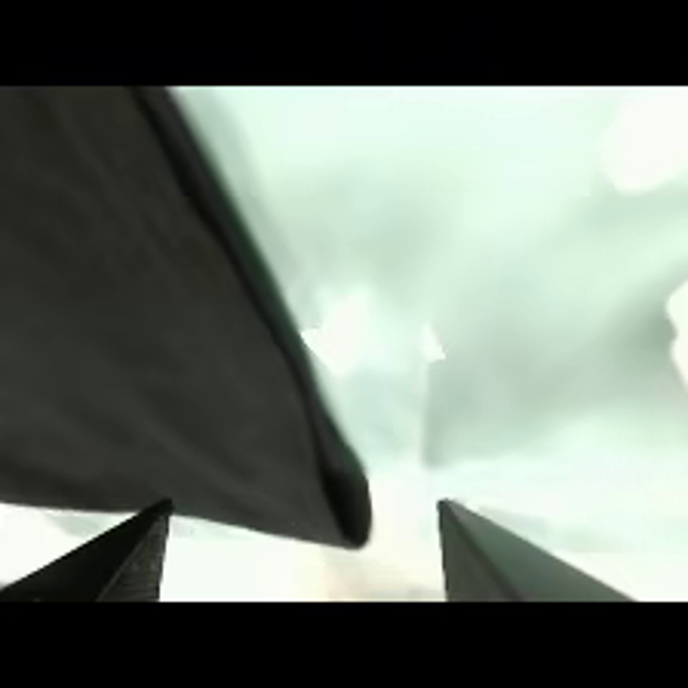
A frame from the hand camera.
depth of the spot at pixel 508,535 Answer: About 17 cm.
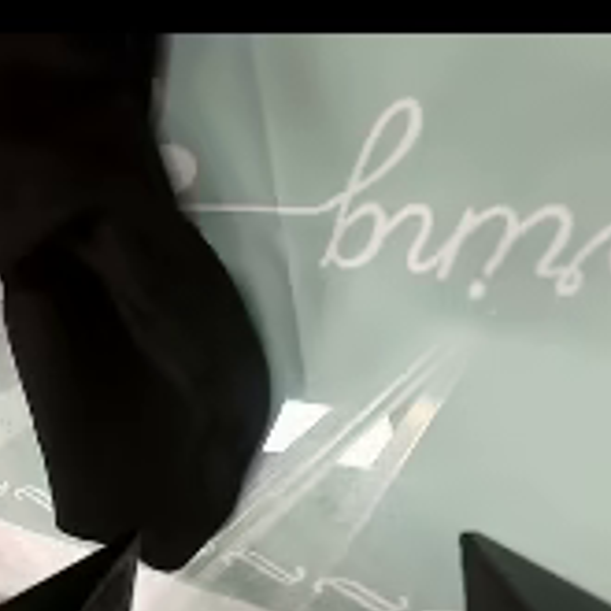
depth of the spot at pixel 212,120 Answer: About 21 cm.
